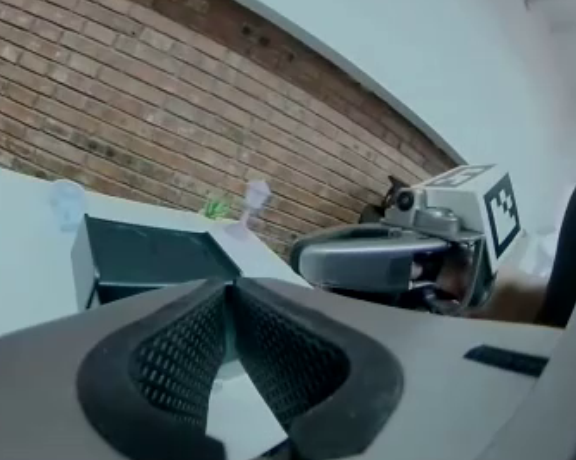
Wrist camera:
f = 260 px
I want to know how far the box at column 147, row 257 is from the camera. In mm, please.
~331 mm
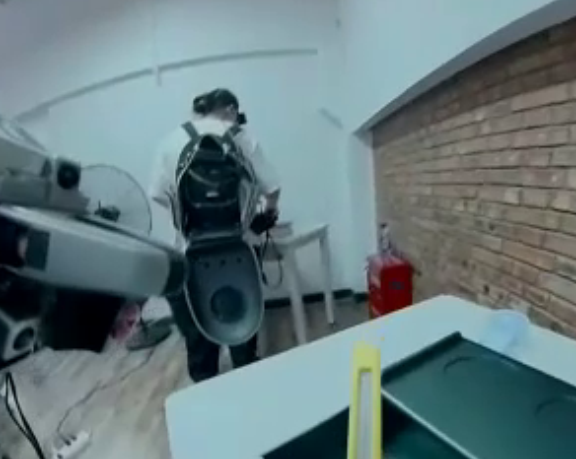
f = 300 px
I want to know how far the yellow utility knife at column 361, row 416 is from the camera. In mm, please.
~98 mm
